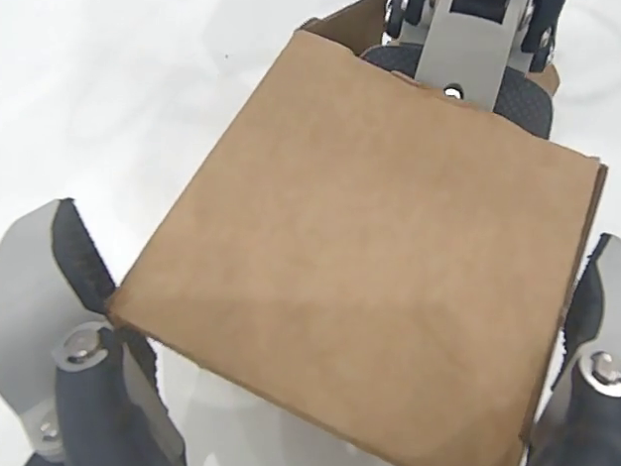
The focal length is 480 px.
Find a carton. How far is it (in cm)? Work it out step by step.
Pixel: (364, 278)
Edges: (219, 140), (561, 321)
Size in pixels = sqrt((561 - 219)^2 + (321 - 140)^2) = 387 px
True size ≈ 8.0 cm
Distance from the camera = focal length * true size / size in pixels = 480 * 8.0 / 387 = 9.9 cm
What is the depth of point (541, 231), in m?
0.101
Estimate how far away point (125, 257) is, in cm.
17.3
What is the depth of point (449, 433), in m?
0.083
